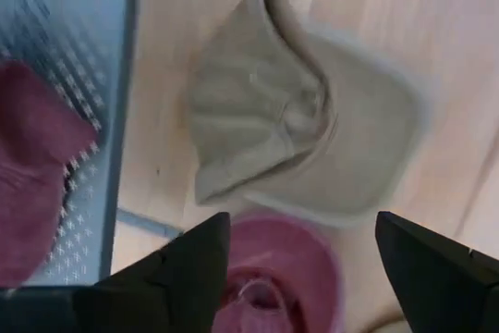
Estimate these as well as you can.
Out of the maroon fabric near (32, 133) and the tan hat near (307, 115), the TCP is closer to the maroon fabric.
